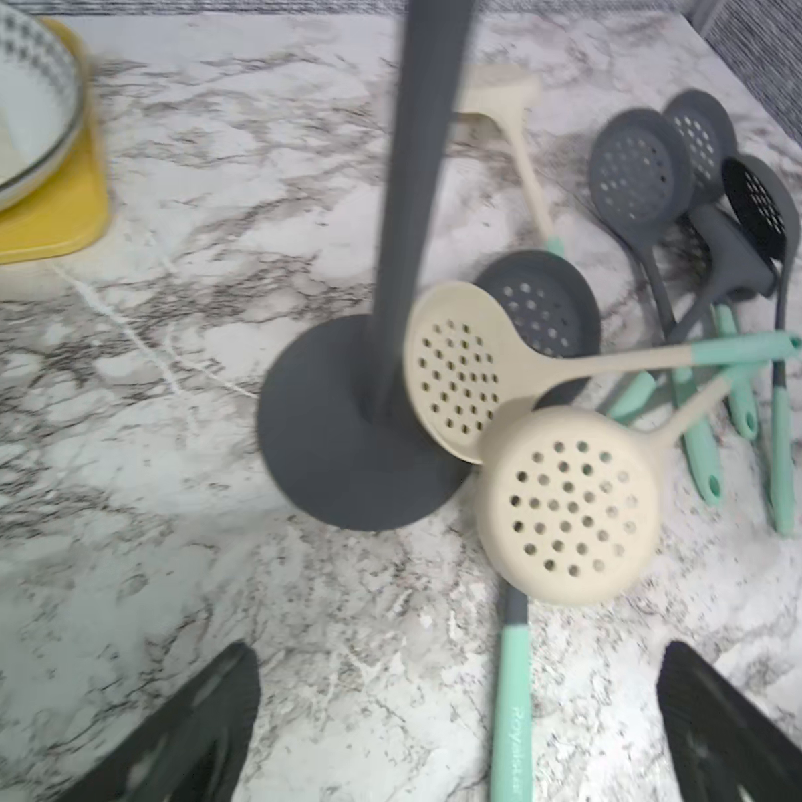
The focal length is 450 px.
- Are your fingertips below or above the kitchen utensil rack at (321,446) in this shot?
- The fingertips appear below the kitchen utensil rack at (321,446) in the shot.
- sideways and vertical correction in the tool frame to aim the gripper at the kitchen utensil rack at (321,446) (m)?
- To line the gripper up with the kitchen utensil rack at (321,446) in its own frame, it should move 0.075 meters to the left and 0.050 meters down.
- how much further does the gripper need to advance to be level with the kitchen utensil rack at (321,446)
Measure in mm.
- The kitchen utensil rack at (321,446) is 164 millimeters ahead.
